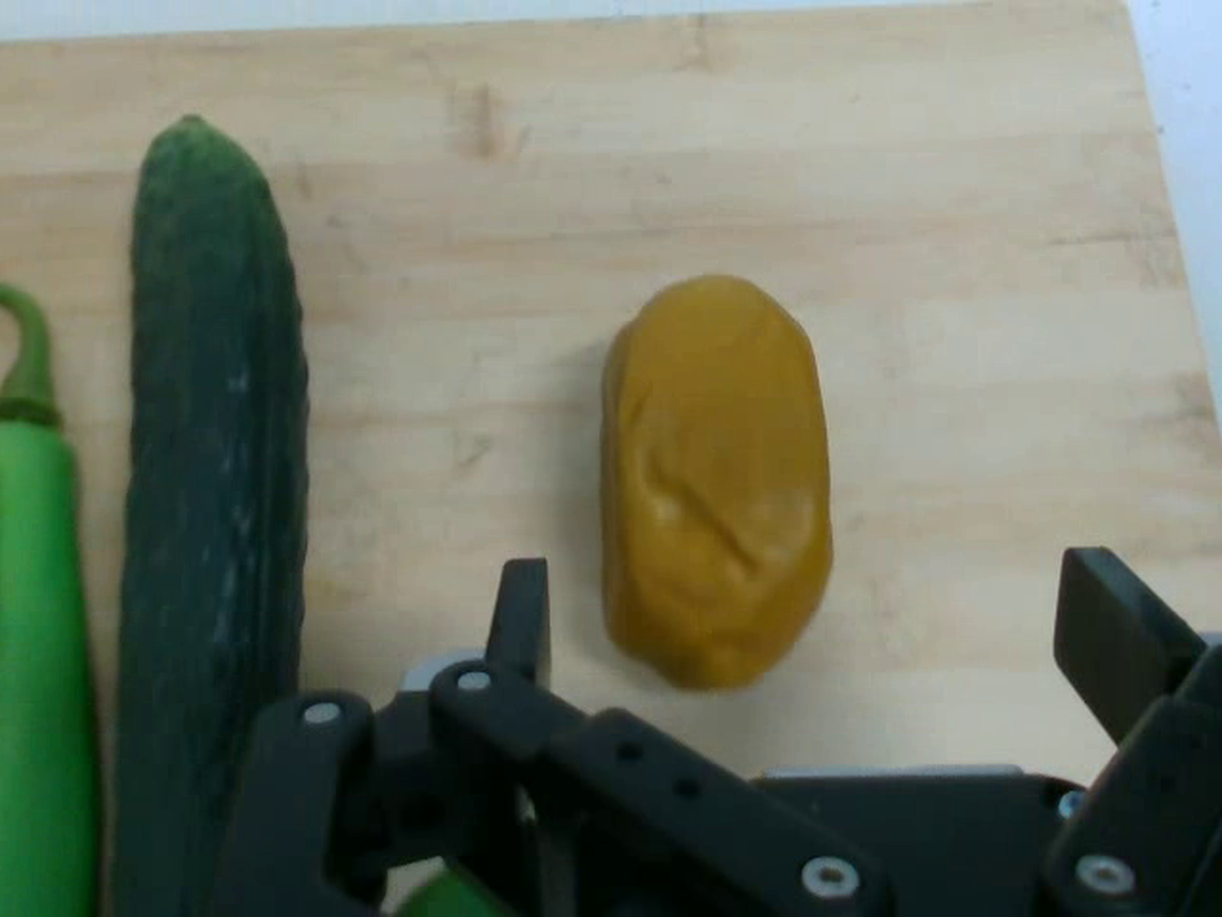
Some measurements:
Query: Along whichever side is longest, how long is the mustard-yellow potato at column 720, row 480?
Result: 9.0 cm
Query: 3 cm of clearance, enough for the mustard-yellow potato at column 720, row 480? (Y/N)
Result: N
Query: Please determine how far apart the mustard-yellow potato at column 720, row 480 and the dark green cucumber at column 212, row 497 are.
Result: 11.0 cm
